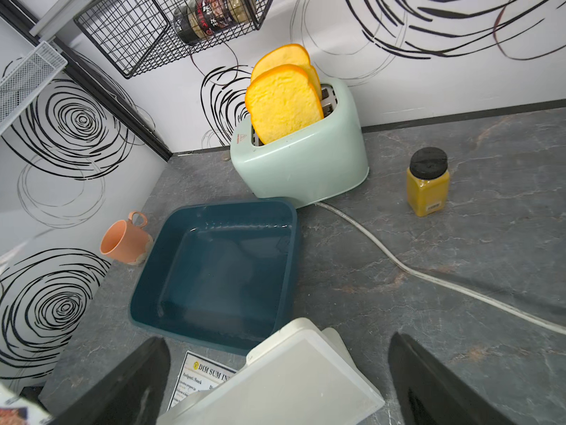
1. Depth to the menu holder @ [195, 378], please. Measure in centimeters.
About 42.4 cm from the camera.
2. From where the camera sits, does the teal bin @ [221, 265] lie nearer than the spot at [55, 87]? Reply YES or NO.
YES
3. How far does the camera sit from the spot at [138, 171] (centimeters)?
82.1 cm from the camera.
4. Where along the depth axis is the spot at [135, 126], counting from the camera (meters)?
Approximately 0.793 m.
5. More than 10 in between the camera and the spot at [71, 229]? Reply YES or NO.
YES
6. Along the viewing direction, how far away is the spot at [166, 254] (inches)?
Estimated at 21.8 in.
